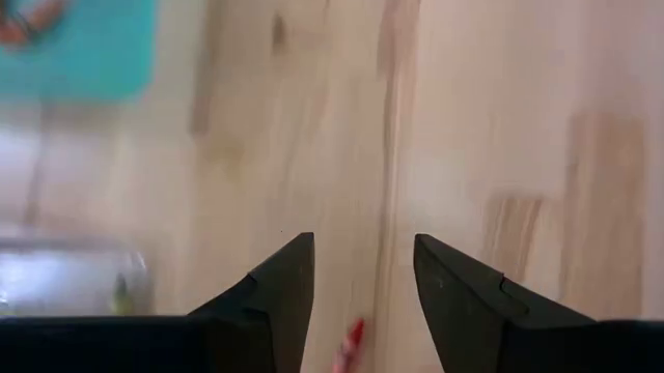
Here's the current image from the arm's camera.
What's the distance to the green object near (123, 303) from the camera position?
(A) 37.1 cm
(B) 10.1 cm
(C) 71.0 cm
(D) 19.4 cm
D
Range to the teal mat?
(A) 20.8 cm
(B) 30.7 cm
A
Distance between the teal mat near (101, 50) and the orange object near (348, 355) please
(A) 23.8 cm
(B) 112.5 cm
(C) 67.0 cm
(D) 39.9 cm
A
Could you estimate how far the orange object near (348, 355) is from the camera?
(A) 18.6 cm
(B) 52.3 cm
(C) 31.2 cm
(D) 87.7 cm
A
